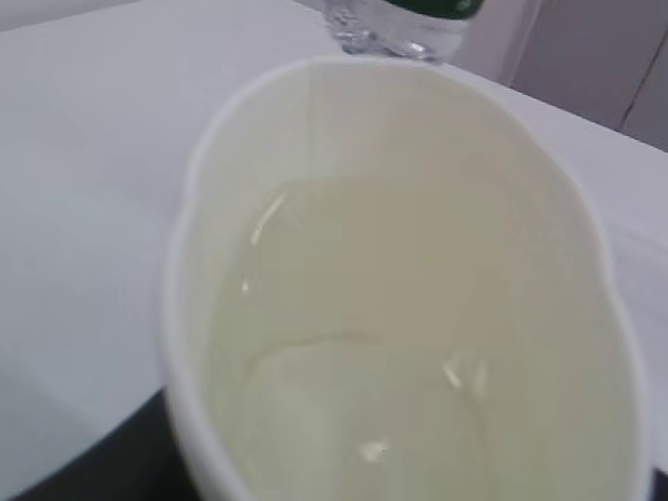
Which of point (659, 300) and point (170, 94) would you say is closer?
point (659, 300)

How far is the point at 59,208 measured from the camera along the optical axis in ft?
1.003

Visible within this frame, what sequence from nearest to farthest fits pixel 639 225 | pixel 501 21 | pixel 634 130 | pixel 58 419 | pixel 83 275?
pixel 58 419, pixel 83 275, pixel 639 225, pixel 501 21, pixel 634 130

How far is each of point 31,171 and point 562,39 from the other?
1.848 m

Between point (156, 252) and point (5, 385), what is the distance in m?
0.089

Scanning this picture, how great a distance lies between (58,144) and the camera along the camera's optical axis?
1.134ft

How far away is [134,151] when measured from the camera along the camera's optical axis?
13.96 inches

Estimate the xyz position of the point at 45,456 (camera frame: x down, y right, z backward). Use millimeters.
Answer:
(68, -96, -210)

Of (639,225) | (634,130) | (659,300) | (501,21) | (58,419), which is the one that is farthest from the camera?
(634,130)

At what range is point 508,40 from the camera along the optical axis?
1728 millimetres

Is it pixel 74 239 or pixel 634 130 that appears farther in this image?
pixel 634 130

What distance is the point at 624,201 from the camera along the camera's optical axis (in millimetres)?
426

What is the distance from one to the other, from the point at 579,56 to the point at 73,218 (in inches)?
73.42

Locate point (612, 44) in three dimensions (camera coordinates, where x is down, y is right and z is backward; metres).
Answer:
(-0.605, 0.817, -1.786)

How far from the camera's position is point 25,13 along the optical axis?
1.545 feet

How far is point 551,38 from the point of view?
186.1cm

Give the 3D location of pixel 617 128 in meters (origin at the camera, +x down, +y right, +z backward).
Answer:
(-0.381, 0.881, -1.899)

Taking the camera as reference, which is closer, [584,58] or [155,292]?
[155,292]

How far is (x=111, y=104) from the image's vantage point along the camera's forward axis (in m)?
0.391

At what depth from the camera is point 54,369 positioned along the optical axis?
0.235m

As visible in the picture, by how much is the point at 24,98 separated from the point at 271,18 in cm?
26.2

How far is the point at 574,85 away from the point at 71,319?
193.2 cm

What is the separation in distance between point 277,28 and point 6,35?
8.64 inches
